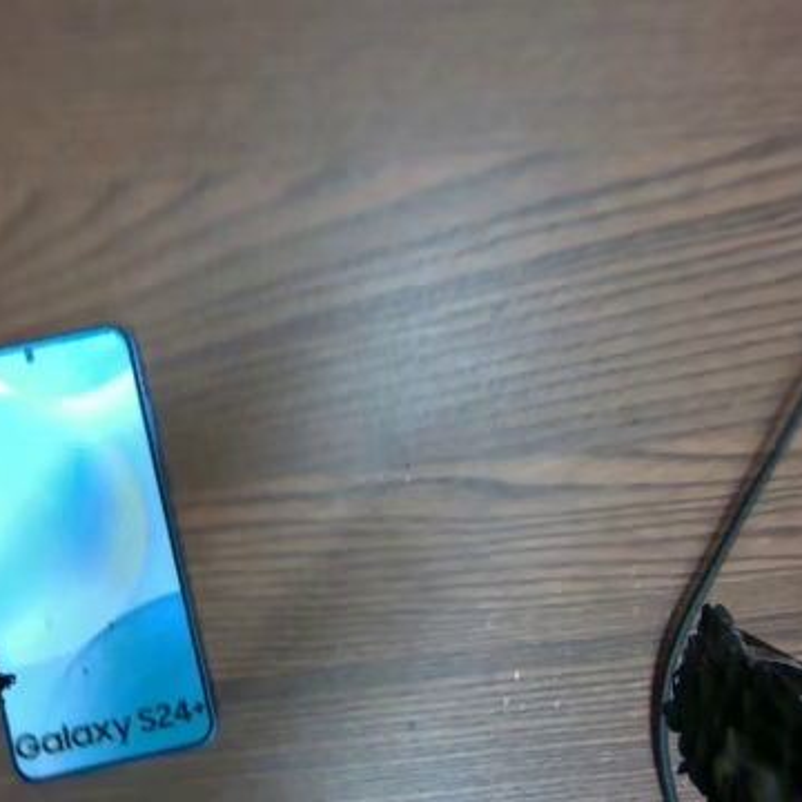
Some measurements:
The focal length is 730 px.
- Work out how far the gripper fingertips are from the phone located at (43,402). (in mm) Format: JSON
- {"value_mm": 203}
